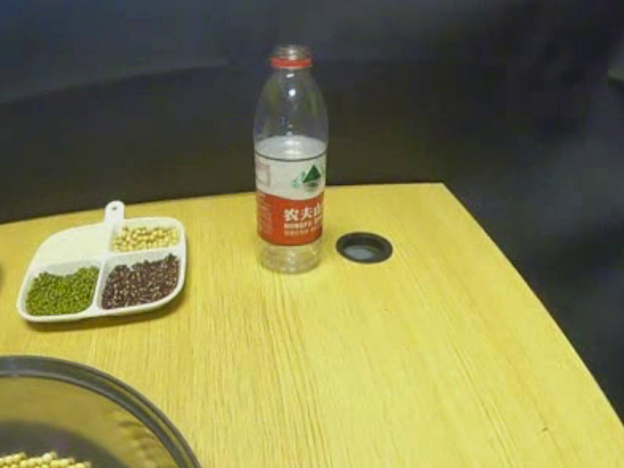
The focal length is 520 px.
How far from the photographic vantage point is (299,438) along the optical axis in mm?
274

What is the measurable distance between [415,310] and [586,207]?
328 mm

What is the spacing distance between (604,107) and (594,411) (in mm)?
415

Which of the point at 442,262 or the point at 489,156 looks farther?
the point at 489,156

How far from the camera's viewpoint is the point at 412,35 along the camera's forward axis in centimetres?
47.4

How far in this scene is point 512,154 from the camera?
557mm

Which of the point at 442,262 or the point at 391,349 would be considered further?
the point at 442,262

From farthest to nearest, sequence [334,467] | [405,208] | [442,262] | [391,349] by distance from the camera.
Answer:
1. [405,208]
2. [442,262]
3. [391,349]
4. [334,467]

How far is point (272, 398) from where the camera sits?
0.989 feet

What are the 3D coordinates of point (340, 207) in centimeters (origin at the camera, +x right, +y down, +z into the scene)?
(3.0, -3.3, 53.1)

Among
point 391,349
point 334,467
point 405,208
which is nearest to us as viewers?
point 334,467

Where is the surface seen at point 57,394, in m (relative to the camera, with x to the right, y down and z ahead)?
(-0.139, 0.095, 0.240)

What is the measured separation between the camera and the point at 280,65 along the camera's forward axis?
0.35 metres

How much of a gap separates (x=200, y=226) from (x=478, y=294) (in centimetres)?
27.4

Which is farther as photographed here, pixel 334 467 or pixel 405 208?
pixel 405 208

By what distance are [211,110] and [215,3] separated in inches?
5.01

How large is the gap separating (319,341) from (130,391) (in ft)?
0.51

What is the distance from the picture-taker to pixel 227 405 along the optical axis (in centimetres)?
29.7

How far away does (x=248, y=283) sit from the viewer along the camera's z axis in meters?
0.41

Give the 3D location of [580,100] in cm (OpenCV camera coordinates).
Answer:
(31.1, -19.3, 52.0)

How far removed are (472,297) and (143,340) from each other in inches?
10.28

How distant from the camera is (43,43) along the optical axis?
419 millimetres

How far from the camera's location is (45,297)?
0.39 metres
